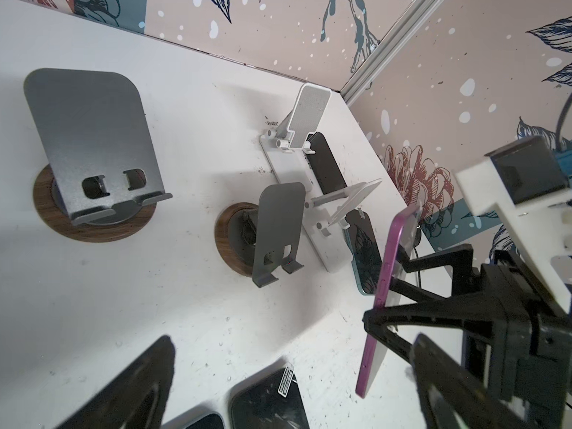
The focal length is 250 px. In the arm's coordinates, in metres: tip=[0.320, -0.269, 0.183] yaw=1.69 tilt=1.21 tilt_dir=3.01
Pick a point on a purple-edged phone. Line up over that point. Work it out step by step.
Purple-edged phone: at (403, 226)
Going straight down, the gripper lands at: (176, 383)
Error right in the picture ≈ 0.081 m
Error up in the picture ≈ 0.071 m
Picture right, in the arm's axes = (cos(yaw), sin(yaw)) = (cos(1.69), sin(1.69)) = (-0.119, 0.993)
Picture up, in the arm's axes = (-sin(yaw), cos(yaw)) = (-0.993, -0.119)
Move = error right × picture right + error up × picture up = 0.081 × (-0.119, 0.993) + 0.071 × (-0.993, -0.119) = (-0.080, 0.072) m
New position = tip + move = (0.320, -0.269) + (-0.080, 0.072) = (0.240, -0.197) m
Distance to move = √((-0.080)² + 0.072²) = 0.108 m
Already lined up (within 0.02 m)? 0.108 ≥ 0.02, so no
